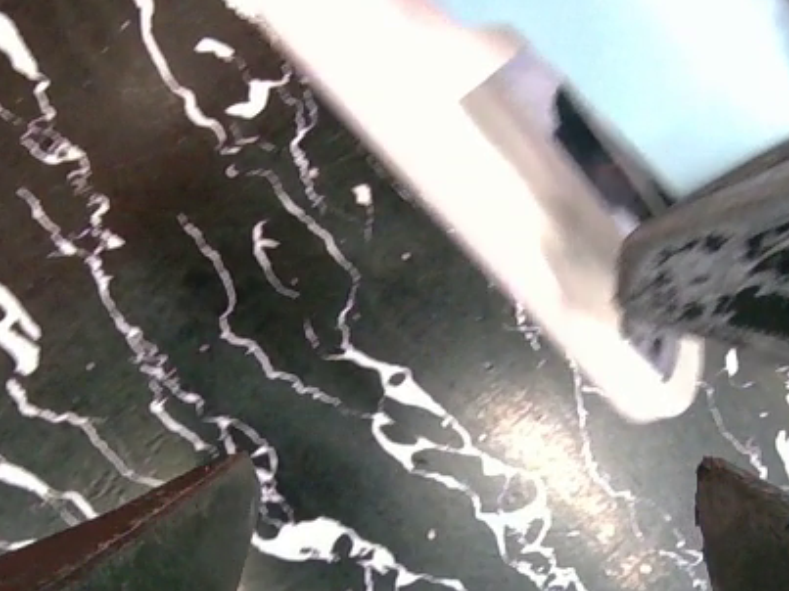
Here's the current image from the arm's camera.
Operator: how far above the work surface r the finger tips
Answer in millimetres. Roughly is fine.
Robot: approx. 126 mm
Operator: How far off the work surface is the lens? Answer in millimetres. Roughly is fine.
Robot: approx. 271 mm
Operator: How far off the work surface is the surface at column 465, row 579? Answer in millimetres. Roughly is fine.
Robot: approx. 0 mm
